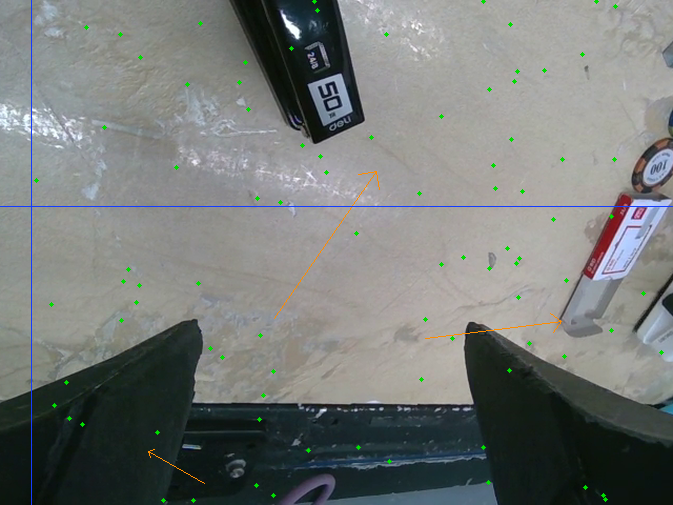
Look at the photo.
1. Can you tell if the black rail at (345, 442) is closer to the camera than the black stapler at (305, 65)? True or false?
False.
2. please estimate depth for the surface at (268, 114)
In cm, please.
Close to 20.3 cm.
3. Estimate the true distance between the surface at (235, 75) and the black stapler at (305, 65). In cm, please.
I get 4.7 cm.
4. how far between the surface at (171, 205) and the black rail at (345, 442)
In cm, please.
Straight line: 24.1 cm.
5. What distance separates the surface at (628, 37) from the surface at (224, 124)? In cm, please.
It's about 22.2 cm.
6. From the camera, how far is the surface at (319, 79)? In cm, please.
It's roughly 16.3 cm from the lens.
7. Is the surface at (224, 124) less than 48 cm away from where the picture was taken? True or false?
True.
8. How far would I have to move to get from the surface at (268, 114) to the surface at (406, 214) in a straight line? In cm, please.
Looks like 9.7 cm.
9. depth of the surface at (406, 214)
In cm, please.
Around 25.8 cm.
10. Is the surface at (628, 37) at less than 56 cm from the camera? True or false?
True.
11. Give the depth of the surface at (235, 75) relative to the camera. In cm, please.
I'd say 19.0 cm.
